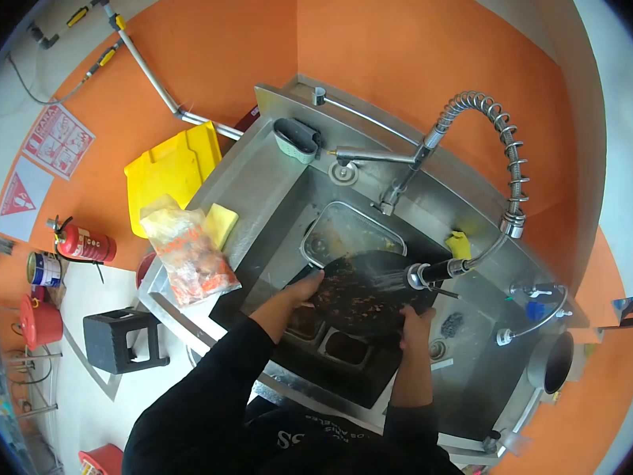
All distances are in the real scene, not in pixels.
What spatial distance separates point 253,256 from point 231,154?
0.393 m

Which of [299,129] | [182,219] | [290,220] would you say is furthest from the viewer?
[290,220]

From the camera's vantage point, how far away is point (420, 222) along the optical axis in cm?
63.7

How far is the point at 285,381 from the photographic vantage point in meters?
0.528

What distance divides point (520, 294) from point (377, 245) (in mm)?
550

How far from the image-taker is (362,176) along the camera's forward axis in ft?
2.196

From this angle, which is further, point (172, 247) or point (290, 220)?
point (290, 220)

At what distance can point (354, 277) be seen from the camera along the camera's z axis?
0.682 meters

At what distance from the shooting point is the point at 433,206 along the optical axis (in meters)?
0.650

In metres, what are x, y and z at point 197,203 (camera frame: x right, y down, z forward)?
(-0.329, -0.095, 0.612)

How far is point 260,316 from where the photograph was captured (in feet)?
1.515

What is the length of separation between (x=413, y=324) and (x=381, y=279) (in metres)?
0.189

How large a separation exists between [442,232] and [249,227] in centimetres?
53.4

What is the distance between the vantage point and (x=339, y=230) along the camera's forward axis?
79.8cm

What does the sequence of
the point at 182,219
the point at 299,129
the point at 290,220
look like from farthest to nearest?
the point at 290,220
the point at 299,129
the point at 182,219

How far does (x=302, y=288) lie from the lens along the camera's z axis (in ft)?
1.854

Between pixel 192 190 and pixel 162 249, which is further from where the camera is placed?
pixel 192 190

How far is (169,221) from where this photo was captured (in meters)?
0.530

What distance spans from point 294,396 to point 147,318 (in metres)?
1.044

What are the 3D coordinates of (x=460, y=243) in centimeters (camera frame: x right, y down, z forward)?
(40.5, 1.7, 59.9)

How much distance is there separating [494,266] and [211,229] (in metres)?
0.887

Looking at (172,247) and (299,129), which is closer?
(172,247)

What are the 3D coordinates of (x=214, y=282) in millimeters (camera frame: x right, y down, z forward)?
(-249, 109, 550)
